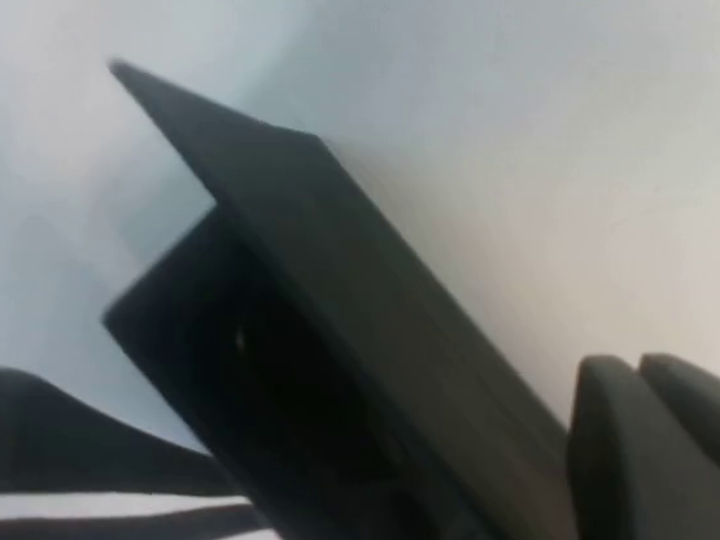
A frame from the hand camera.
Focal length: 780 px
Question: If you stretched a string from the spot at pixel <616, 81> straight to the spot at pixel <515, 349>, how long would it be? [centimeters]
Answer: About 7.4 cm apart.

Question: distance the spot at pixel <299, 515> and the spot at pixel <594, 173>
[centimeters]
Answer: I get 11.6 cm.

Question: Estimate how far from the lens the spot at pixel <24, 166> is. [centimeters]
Answer: Maybe 26.2 cm.

Question: How far do you reckon the spot at pixel <612, 243> is from the spot at pixel <209, 33>? [centimeters]
Answer: approx 13.2 cm

Question: Tell me the distance between the camera and the spot at pixel <515, 349>. [centimeters]
Answer: 21.6 cm.

Question: Pick the farther one: the spot at pixel <209, 33> or the spot at pixel <616, 81>.
Answer: Looks like the spot at pixel <209, 33>.

Question: Along the viewing direction, how far away is the spot at pixel <612, 243>? [centimeters]
Answer: Roughly 20.5 cm.

Question: Find the distance between the spot at pixel <299, 515> and the camera. [centimeters]
Answer: Close to 20.0 cm.

